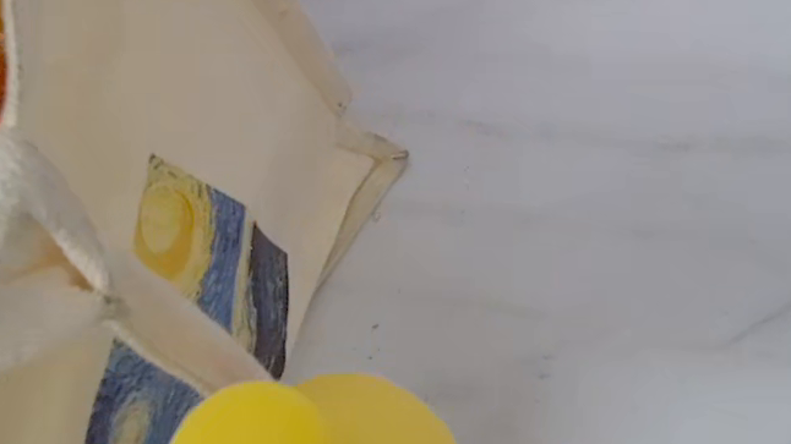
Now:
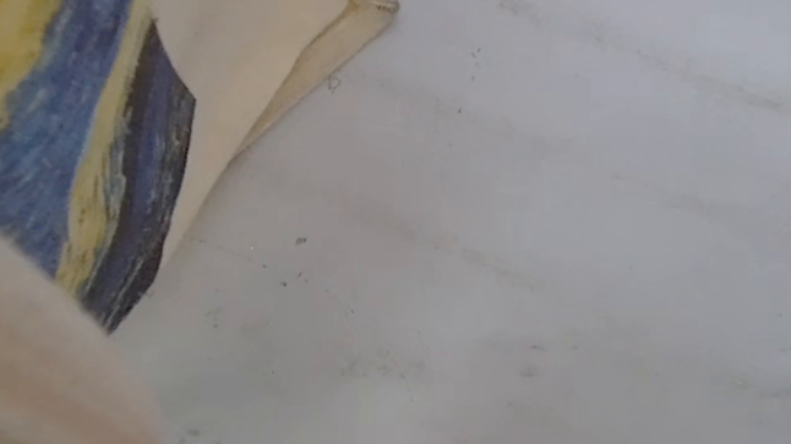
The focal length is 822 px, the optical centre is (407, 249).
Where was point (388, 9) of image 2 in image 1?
[402, 157]
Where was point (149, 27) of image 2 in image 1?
[254, 228]
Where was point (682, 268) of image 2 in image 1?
[637, 277]
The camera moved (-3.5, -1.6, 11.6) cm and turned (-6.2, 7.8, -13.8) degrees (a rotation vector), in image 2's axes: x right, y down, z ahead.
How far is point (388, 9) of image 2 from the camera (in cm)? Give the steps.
Same point in image 1: (402, 157)
Lens distortion: small, but non-square pixels can throw off triangulation
Depth by eye ≈ 27.8 cm
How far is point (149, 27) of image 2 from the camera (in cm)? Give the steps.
Same point in image 1: (254, 228)
Lens distortion: small, but non-square pixels can throw off triangulation
Depth by eye ≈ 14.4 cm
